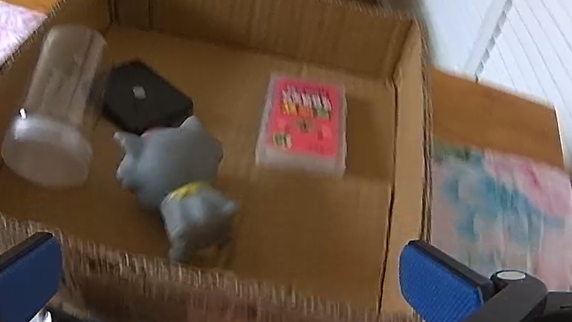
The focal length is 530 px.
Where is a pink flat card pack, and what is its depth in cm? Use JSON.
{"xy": [304, 123], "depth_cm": 34.0}
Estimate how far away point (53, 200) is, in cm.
29.7
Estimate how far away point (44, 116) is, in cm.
27.5
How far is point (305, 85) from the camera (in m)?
0.373
